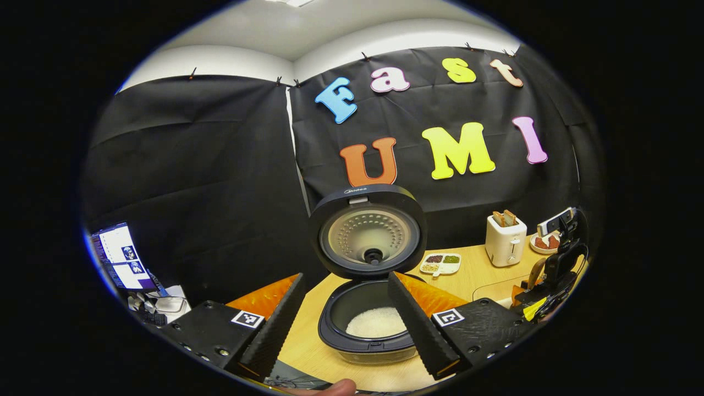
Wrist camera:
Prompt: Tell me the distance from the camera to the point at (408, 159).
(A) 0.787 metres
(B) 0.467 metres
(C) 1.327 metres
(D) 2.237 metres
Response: A

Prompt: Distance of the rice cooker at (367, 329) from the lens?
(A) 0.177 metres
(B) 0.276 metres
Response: B

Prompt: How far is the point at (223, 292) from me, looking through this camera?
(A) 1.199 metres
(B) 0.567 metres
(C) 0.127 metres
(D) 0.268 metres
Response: B

